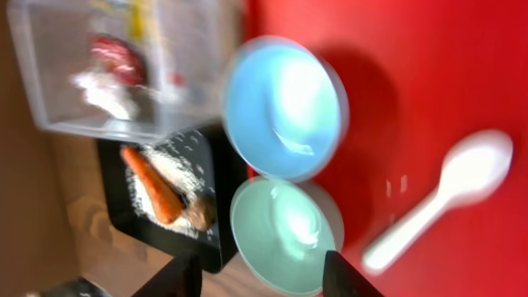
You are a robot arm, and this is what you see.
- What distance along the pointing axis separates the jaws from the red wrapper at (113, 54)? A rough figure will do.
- 40 cm in the pointing direction.
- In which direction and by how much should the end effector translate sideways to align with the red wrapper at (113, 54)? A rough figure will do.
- For the red wrapper at (113, 54): 21 cm to the left.
